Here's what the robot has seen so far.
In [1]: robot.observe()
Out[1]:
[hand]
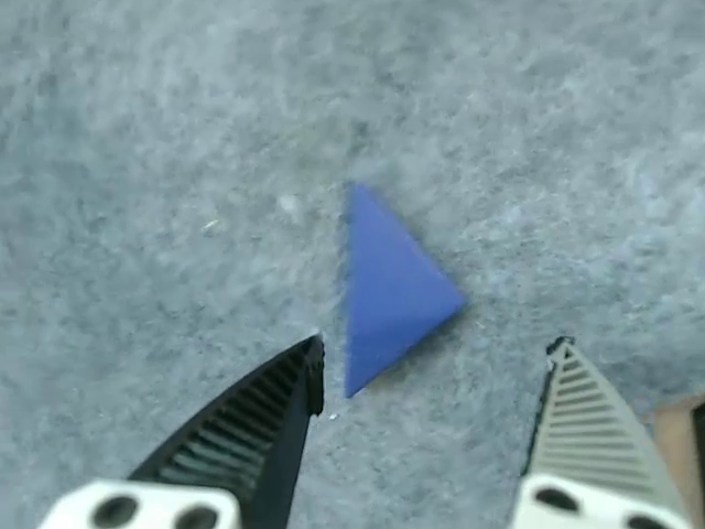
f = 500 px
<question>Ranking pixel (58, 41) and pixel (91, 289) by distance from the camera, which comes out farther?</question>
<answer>pixel (91, 289)</answer>
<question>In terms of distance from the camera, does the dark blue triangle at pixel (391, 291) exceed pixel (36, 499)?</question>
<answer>No.</answer>
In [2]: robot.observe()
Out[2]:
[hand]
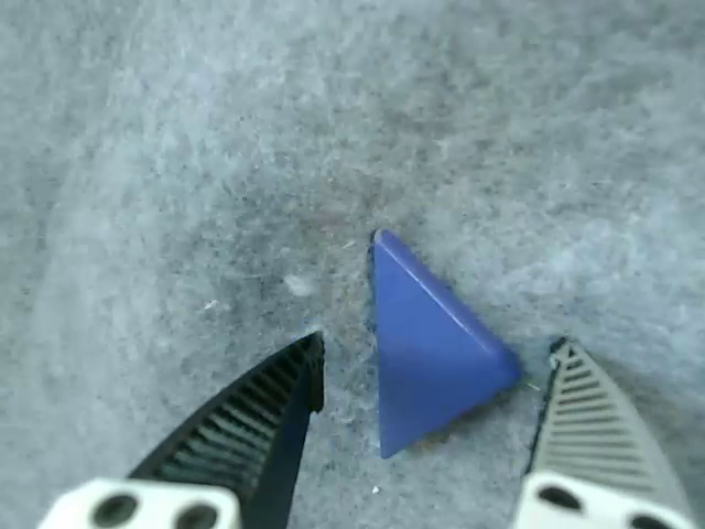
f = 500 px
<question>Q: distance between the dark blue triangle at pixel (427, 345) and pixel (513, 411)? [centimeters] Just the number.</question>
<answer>2.9</answer>
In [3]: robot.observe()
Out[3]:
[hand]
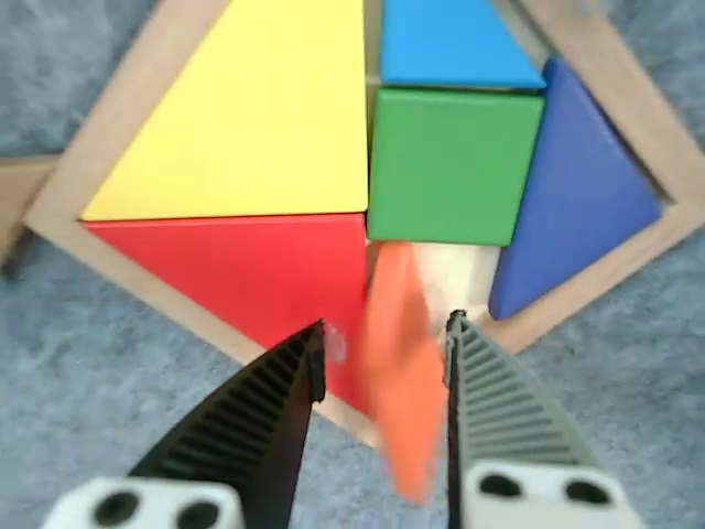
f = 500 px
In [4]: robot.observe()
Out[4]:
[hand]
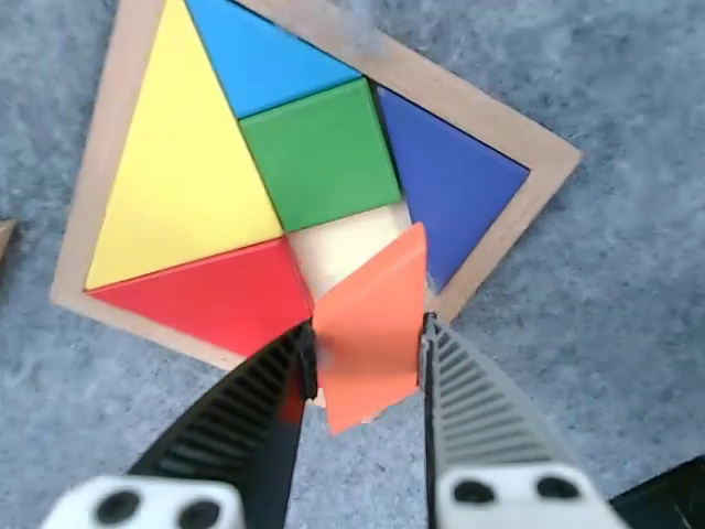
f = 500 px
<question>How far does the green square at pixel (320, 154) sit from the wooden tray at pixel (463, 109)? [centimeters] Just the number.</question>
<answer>3.9</answer>
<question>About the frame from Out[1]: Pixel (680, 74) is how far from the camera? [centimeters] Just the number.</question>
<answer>11.5</answer>
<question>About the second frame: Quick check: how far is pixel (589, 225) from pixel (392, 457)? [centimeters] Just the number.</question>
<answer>8.9</answer>
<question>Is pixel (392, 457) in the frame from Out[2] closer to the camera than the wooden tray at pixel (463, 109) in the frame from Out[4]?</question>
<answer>No.</answer>
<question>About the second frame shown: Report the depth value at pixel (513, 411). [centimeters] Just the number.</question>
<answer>13.1</answer>
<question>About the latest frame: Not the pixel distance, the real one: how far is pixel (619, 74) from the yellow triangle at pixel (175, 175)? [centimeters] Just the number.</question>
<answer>12.1</answer>
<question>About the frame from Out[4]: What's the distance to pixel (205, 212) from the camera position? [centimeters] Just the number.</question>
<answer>14.3</answer>
